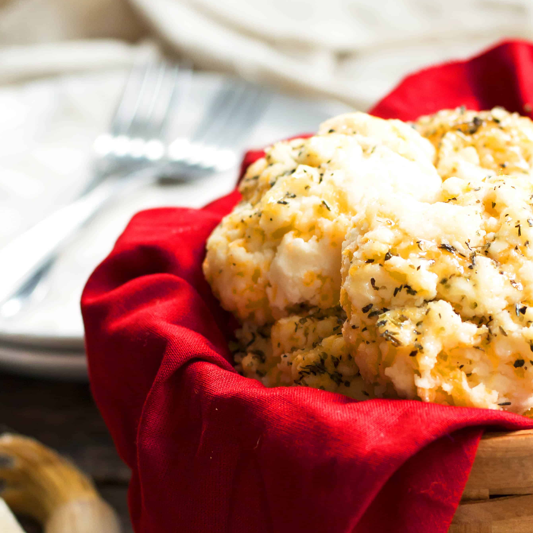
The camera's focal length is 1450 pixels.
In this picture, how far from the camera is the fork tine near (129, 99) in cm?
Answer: Approximately 57.8cm.
